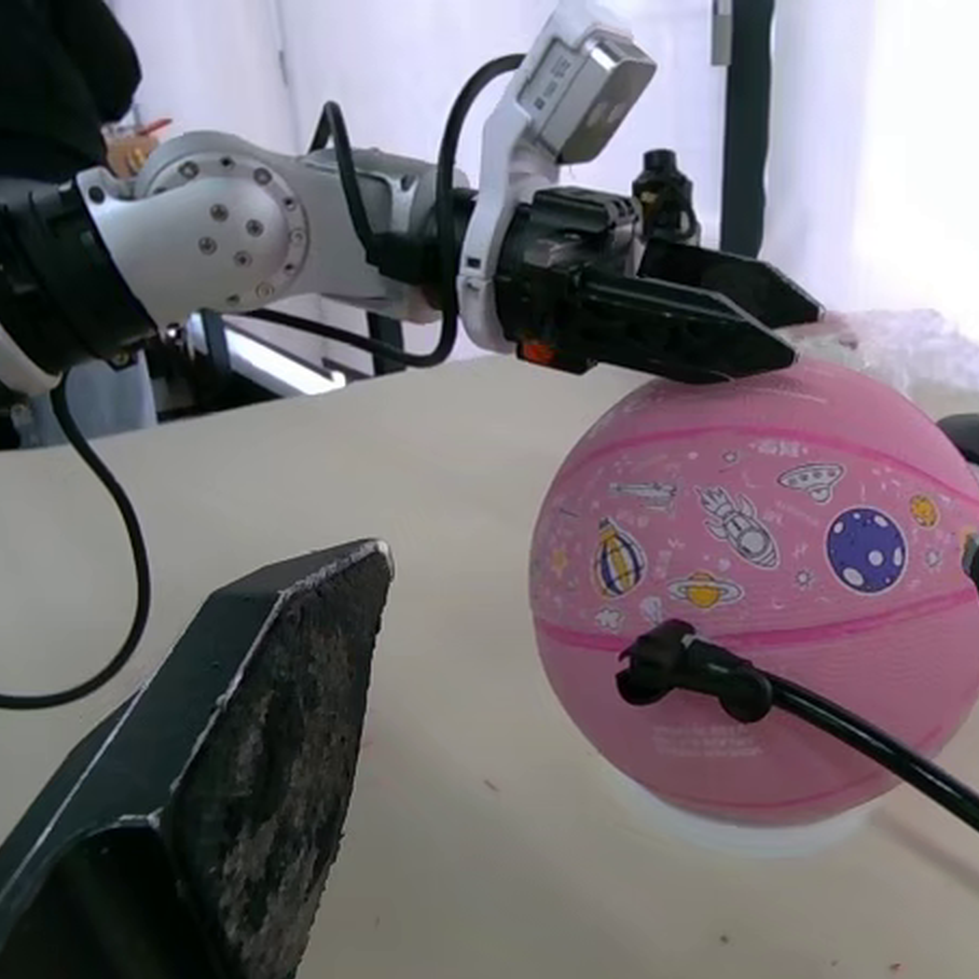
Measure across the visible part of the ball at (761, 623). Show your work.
True size ~ 14.9 cm
Endpoints: (758, 379), (765, 825)
Size in pixels = sqrt((765 - 758)**2 + (825 - 379)**2) = 446 px
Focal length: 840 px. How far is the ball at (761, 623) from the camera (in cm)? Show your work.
Distance = focal length * true size / size in pixels = 840 * 14.9 / 446 = 28.1 cm
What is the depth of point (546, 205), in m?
0.286
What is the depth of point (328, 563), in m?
0.086
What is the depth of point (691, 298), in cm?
26.5
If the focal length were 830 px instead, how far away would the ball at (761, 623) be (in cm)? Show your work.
Distance = focal length * true size / size in pixels = 830 * 14.9 / 446 = 27.7 cm
